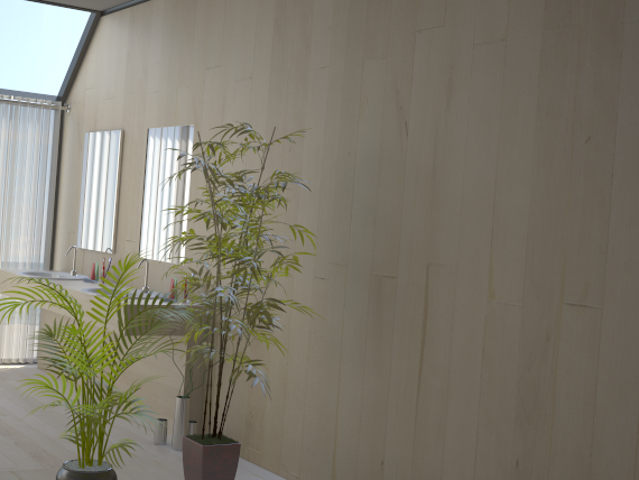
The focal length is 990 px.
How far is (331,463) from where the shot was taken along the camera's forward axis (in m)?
4.75

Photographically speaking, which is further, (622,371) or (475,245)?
(475,245)

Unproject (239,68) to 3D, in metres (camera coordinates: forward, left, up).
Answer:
(5.63, 0.46, 0.98)

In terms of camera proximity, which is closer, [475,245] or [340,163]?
[475,245]

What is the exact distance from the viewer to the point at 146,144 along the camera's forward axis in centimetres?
657

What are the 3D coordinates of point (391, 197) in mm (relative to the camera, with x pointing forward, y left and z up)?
(4480, -322, 189)

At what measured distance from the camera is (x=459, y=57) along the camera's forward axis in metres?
4.17

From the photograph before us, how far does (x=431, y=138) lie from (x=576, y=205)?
0.84 metres

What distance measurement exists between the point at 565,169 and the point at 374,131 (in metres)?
1.14

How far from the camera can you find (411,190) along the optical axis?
4371 millimetres

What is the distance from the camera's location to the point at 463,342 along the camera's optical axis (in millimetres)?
4071

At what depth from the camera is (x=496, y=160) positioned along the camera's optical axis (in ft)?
13.0

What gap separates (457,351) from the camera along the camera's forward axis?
410 cm

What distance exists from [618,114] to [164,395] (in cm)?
336

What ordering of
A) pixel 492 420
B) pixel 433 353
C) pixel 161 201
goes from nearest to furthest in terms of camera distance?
pixel 492 420 < pixel 433 353 < pixel 161 201

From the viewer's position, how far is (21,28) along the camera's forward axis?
17114 millimetres

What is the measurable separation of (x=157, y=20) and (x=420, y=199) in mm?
2964

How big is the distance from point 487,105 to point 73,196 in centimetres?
439

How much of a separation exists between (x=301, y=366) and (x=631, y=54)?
2.29 meters

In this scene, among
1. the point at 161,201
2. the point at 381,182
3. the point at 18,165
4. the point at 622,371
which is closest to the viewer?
the point at 622,371

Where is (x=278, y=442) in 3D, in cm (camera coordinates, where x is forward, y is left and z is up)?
(512, 21, -104)

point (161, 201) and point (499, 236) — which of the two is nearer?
point (499, 236)

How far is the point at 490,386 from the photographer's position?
12.9ft
